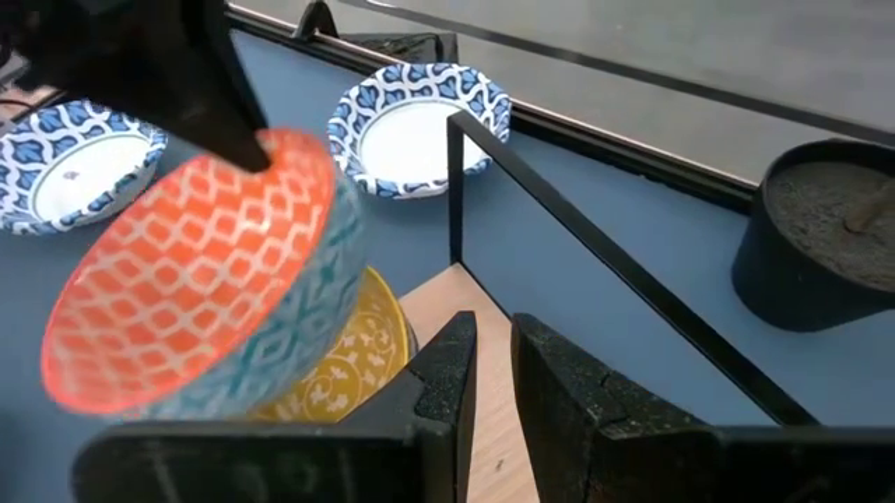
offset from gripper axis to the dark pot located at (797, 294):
8.5 inches to the right and 2.9 inches down
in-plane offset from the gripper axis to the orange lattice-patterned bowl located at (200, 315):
4.8 inches to the left and 1.5 inches down
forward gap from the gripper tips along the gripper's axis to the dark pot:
6.8 inches
